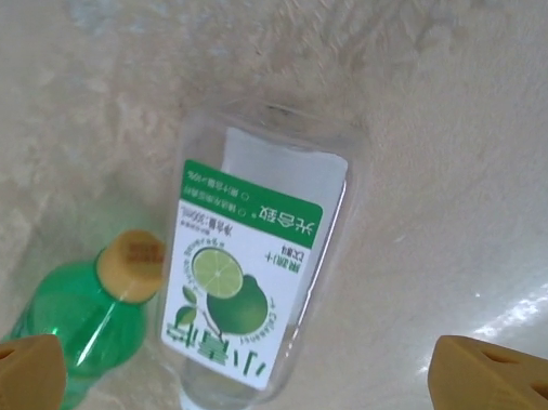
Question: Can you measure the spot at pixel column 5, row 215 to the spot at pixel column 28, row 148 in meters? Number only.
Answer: 0.060

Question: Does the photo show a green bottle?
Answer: Yes.

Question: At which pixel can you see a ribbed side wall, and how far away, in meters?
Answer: Not found.

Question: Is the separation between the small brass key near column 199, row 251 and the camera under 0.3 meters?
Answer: Small brass key not found.

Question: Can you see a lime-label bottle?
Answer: Yes.

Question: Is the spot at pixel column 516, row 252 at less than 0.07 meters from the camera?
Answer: No.

